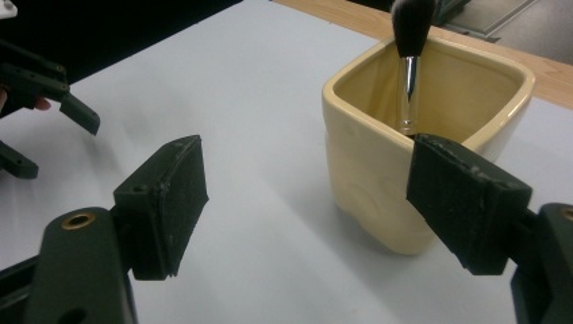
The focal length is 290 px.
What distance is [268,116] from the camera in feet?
1.059

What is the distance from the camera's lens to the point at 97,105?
15.44 inches

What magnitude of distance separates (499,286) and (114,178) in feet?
1.114

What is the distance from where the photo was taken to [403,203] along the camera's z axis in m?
0.152

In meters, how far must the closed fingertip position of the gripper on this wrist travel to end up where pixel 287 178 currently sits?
0.153

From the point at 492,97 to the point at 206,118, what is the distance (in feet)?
0.897

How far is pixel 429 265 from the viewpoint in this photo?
197 millimetres

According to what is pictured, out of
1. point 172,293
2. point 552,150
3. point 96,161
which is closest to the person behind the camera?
point 172,293

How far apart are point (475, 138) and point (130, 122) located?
361mm

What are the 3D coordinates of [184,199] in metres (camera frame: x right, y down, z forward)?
(-0.030, 0.011, 0.086)

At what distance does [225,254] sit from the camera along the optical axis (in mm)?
228

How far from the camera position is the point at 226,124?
326mm

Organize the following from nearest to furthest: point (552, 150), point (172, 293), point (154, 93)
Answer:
1. point (172, 293)
2. point (552, 150)
3. point (154, 93)

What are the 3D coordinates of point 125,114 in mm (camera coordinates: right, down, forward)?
(-204, -61, 371)

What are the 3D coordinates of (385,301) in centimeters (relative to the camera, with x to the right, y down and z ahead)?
(6.4, 9.0, 18.7)

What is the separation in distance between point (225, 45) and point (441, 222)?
16.67 inches

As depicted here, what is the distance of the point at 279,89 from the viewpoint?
351mm

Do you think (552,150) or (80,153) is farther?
(80,153)

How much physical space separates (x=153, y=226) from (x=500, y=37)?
190.4 centimetres

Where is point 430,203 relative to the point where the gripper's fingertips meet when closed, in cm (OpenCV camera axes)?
(3.7, 0.7, -2.0)

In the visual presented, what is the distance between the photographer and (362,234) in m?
0.219

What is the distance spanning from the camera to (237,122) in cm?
32.6

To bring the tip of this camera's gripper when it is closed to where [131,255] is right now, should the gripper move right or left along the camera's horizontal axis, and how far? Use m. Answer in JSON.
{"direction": "left", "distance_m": 0.047}

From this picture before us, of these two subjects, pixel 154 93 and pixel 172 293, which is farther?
pixel 154 93

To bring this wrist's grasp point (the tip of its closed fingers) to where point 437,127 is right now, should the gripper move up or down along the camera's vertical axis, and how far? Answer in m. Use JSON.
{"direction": "up", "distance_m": 0.030}

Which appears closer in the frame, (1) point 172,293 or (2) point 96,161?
(1) point 172,293

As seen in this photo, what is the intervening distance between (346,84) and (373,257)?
0.398 ft
